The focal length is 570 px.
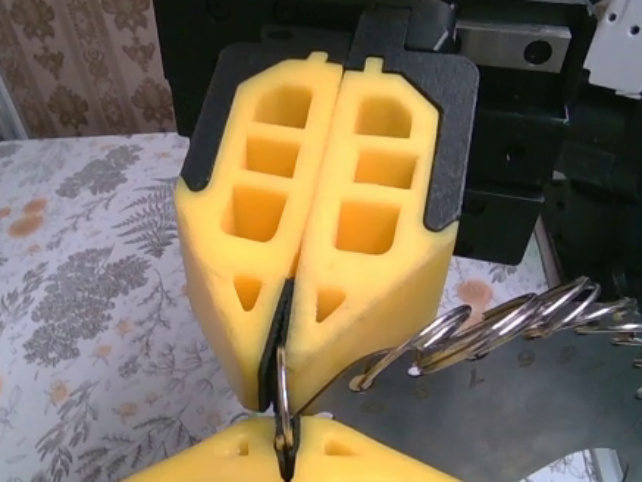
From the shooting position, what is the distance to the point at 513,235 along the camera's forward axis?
0.515ft

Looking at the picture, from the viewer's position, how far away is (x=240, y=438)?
8.2 cm

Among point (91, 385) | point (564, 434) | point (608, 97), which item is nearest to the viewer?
point (564, 434)

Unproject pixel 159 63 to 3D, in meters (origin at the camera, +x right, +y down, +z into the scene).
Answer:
(-0.223, -0.244, 0.772)

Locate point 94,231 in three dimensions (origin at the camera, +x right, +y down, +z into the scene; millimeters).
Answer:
(-243, -10, 597)

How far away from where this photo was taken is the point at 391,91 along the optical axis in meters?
0.111

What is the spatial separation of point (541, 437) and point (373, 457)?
0.208 ft

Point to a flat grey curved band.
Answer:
(566,429)

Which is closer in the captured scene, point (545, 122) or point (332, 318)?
point (332, 318)

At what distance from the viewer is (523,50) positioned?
0.443 ft

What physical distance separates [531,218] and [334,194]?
74 millimetres

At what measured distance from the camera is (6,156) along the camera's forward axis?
77.1 cm

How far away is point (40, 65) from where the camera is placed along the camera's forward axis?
0.796 meters

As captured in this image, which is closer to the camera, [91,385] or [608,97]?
[608,97]

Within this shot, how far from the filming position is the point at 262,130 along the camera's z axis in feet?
0.350

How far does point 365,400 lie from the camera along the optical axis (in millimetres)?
107

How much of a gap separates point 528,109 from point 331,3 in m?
0.054

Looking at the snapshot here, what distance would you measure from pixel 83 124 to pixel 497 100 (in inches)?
32.58
